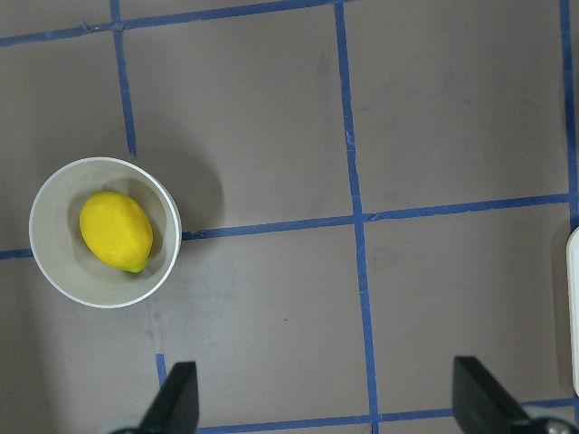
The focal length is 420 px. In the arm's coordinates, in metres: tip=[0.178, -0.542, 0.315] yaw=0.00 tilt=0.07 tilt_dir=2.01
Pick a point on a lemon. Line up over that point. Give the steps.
Lemon: at (116, 231)
Going straight down, the gripper lands at: (313, 258)
Gap right in the image ≈ -0.200 m
Gap up in the image ≈ 0.039 m
Image right, in the arm's axes = (cos(yaw), sin(yaw)) = (cos(0.00), sin(0.00)) = (1.000, 0.000)
Image up, in the arm's axes = (-sin(yaw), cos(yaw)) = (0.000, 1.000)
Move = gap right × image right + gap up × image up = -0.200 × (1.000, 0.000) + 0.039 × (0.000, 1.000) = (-0.200, 0.039) m
Target = tip + move = (0.178, -0.542) + (-0.200, 0.039) = (-0.022, -0.503) m
Length of the move = √((-0.200)² + 0.039²) = 0.204 m
Lined up before moving (within 0.02 m)? 0.204 ≥ 0.02, so no
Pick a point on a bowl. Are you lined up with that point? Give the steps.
Bowl: at (54, 266)
Going straight down, the gripper lands at: (313, 258)
Gap right in the image ≈ -0.266 m
Gap up in the image ≈ 0.004 m
Image right, in the arm's axes = (cos(yaw), sin(yaw)) = (cos(0.00), sin(0.00)) = (1.000, 0.000)
Image up, in the arm's axes = (-sin(yaw), cos(yaw)) = (0.000, 1.000)
Move = gap right × image right + gap up × image up = -0.266 × (1.000, 0.000) + 0.004 × (0.000, 1.000) = (-0.266, 0.004) m
Target = tip + move = (0.178, -0.542) + (-0.266, 0.004) = (-0.088, -0.538) m
Length of the move = √((-0.266)² + 0.004²) = 0.266 m
Lined up (within 0.02 m)? 0.266 ≥ 0.02, so no
